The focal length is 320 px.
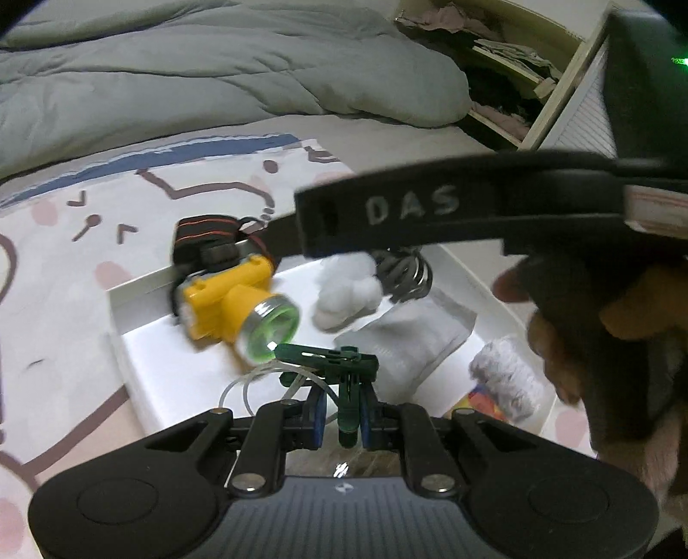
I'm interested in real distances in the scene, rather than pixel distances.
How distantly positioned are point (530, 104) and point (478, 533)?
1.488m

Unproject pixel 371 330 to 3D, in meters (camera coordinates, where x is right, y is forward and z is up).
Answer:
(0.024, 0.268, -0.013)

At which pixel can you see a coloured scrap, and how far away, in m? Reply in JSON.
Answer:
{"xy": [485, 400], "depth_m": 0.260}

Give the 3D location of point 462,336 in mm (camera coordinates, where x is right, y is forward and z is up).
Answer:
(122, 313, -23)

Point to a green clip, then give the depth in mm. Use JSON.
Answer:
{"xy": [339, 365], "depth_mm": 145}

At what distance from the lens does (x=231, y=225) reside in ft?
0.770

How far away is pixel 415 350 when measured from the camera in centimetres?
26.1

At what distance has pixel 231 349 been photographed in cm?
23.7

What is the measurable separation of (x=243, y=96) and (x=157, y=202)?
35.9 centimetres

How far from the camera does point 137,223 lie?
27.0 cm

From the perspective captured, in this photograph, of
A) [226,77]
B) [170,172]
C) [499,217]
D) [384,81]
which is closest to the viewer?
[499,217]

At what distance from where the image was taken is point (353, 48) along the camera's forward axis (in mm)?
670

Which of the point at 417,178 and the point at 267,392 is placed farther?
the point at 267,392

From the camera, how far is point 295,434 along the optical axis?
96mm

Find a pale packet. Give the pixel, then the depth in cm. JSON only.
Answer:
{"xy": [408, 339], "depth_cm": 26.8}

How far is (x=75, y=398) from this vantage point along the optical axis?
6.49 inches

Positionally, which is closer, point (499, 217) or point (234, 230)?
point (499, 217)

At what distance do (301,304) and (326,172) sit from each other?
244 millimetres

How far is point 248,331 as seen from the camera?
0.638 ft

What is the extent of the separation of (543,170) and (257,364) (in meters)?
0.197
